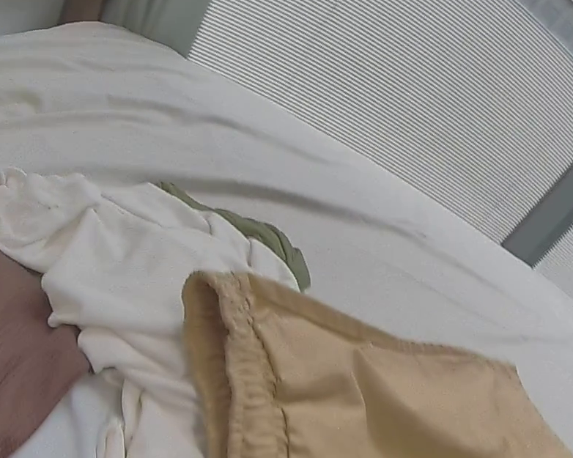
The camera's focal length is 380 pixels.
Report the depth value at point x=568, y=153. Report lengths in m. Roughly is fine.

1.2 meters

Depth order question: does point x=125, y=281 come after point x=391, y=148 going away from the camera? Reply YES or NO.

NO

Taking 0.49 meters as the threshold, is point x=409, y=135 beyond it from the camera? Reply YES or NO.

YES

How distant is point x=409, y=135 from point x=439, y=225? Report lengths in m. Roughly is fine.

0.5 meters

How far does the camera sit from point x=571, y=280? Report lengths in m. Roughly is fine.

1.3 meters

